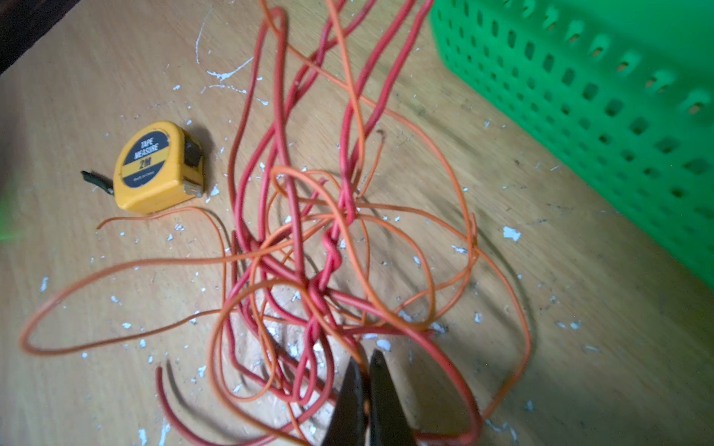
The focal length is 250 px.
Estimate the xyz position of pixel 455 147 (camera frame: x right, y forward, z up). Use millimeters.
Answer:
(54, 137, 39)

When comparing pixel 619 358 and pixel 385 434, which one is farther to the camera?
pixel 619 358

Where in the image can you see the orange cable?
[123,266]

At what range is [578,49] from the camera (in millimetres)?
71

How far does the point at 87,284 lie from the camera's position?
0.625 feet

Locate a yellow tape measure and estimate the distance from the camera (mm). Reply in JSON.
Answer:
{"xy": [156, 166], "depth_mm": 173}

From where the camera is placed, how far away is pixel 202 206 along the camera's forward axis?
0.180m

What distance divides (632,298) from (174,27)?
398 millimetres

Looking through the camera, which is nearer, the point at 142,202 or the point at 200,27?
the point at 142,202

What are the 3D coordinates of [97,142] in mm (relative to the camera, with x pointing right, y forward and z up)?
(-238, 240, 69)

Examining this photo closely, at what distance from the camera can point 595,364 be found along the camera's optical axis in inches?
3.79

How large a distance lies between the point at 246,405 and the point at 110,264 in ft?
0.487

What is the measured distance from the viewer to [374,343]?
12.2 cm

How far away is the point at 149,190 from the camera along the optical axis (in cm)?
17.0

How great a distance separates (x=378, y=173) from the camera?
14.6 cm

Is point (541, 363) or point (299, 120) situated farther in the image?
point (299, 120)

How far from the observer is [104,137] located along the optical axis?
239mm

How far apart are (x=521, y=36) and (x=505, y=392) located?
0.413 feet

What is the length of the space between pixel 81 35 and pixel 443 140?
452 mm
